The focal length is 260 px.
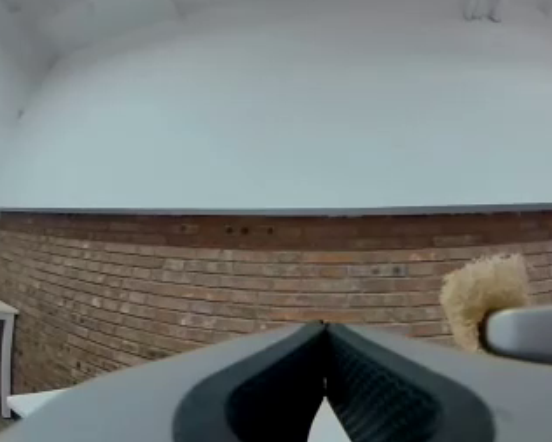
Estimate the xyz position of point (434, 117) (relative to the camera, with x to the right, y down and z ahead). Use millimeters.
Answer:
(730, -478, 1027)

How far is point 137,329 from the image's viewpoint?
120.9 centimetres

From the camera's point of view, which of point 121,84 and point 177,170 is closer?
point 177,170

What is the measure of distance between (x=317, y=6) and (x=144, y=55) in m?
1.357

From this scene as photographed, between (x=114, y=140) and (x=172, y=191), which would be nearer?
(x=172, y=191)

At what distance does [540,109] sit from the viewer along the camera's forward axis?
2.937ft

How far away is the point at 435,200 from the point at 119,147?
5.468 ft

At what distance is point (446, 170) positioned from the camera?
939 millimetres

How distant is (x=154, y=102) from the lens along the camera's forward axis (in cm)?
149.1

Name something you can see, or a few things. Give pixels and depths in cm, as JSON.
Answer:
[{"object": "scrubber", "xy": [479, 297], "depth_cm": 11.6}]

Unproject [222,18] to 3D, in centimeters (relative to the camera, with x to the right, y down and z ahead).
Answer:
(-45.8, -151.7, 167.8)

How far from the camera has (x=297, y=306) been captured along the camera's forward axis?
41.85 inches

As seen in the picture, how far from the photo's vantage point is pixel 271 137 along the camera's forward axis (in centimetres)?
119.1

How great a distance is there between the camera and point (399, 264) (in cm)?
101.0

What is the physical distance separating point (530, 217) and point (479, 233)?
30.3 cm

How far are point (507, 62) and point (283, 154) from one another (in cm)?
147.6

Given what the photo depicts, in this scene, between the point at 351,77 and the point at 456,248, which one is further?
the point at 351,77

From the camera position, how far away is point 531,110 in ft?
2.972
